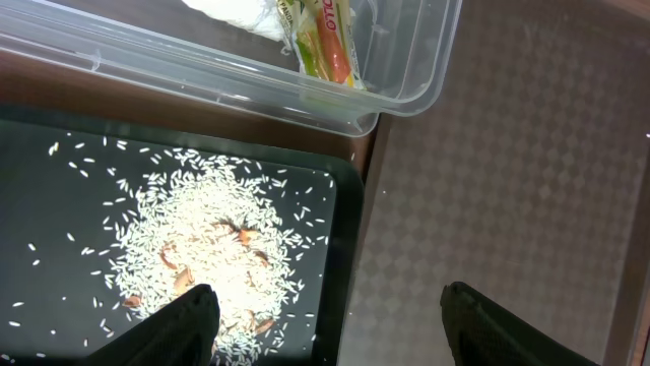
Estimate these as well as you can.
Tell me the sideways distance I'd have to cover to line up with the black tray seen at 53,198.
=> left: 18.6 cm
where's the white tissue seen at 251,16 from the tool tip, lateral vertical and depth
=> left: 5.0 cm, up: 7.6 cm and forward: 17.4 cm
How much distance separates the camera from the black tray seen at 53,198?
=> 22.2 cm
